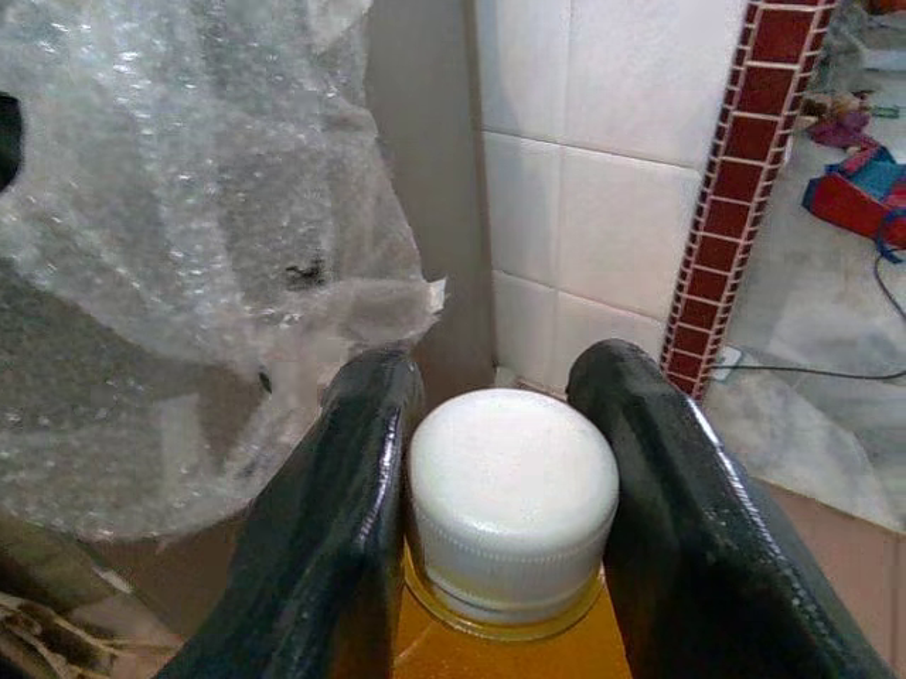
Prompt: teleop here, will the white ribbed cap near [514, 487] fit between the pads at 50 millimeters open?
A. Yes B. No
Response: A

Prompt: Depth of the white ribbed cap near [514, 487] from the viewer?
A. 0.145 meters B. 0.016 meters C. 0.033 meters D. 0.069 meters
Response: D

